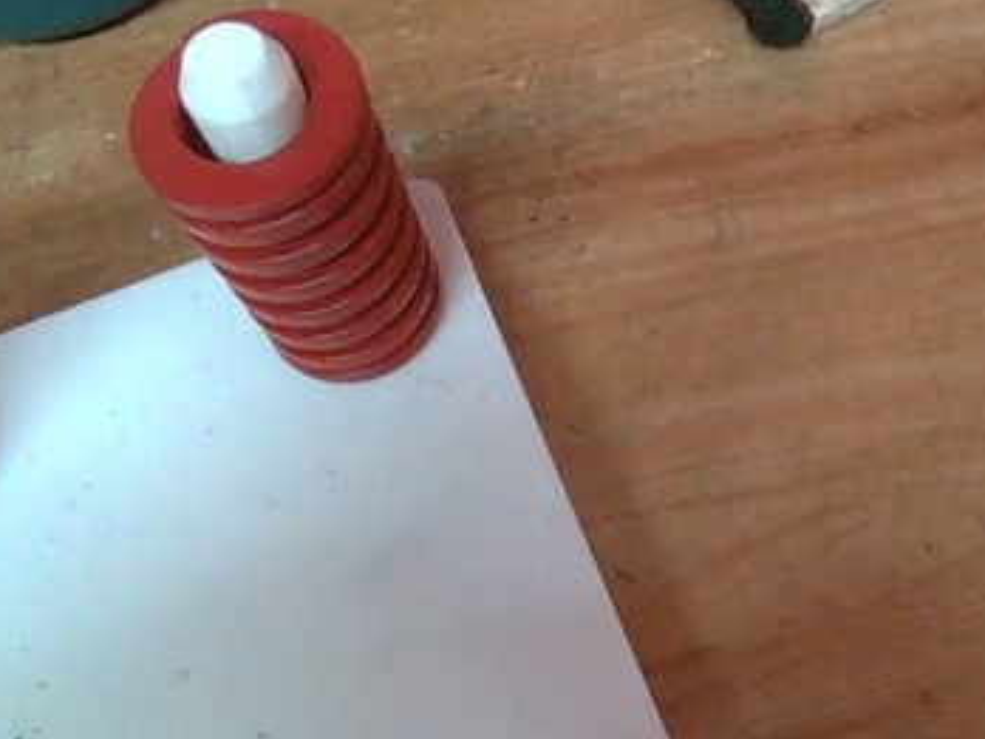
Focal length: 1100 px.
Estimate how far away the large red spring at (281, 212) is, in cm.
14.2
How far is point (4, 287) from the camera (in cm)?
20.4
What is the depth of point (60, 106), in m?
0.217
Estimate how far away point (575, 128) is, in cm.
20.9
